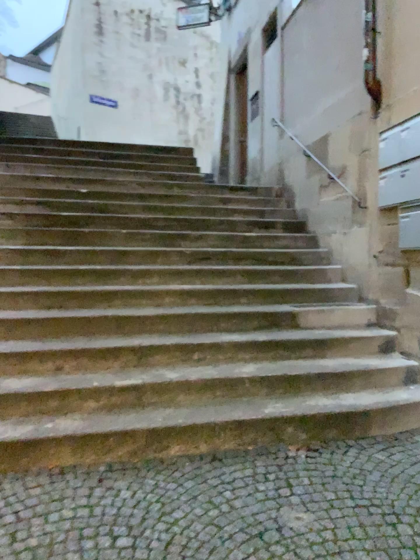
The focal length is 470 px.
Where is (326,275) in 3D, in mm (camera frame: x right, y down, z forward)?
(1087, 16, 4367)

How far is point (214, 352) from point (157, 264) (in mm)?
1208

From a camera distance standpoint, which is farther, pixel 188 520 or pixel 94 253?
pixel 94 253

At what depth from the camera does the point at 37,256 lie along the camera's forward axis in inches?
159

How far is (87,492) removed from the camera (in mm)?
2170

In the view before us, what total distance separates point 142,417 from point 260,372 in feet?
2.76

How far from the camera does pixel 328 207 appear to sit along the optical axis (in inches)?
184

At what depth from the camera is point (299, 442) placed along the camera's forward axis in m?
2.69

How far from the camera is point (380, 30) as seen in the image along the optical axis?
373 centimetres

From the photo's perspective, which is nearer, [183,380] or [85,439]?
[85,439]

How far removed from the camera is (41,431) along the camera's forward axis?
249 centimetres

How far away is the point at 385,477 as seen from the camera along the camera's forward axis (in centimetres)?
236

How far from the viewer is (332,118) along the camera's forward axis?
4691mm

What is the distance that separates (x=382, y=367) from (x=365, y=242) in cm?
113

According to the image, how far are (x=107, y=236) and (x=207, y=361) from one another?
190cm

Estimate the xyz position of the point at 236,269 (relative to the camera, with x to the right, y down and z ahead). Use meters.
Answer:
(0.25, -0.04, 4.27)

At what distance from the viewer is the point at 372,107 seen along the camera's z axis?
4.12 metres

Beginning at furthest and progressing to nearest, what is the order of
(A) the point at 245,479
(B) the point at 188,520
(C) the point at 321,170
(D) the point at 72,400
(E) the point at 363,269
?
(C) the point at 321,170
(E) the point at 363,269
(D) the point at 72,400
(A) the point at 245,479
(B) the point at 188,520

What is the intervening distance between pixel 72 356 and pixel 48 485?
945mm

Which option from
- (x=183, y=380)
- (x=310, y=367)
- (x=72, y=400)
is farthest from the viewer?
(x=310, y=367)

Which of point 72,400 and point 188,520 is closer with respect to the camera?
point 188,520

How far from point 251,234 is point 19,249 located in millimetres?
2250

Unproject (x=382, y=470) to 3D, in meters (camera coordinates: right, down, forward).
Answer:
(0.90, 1.01, 2.42)
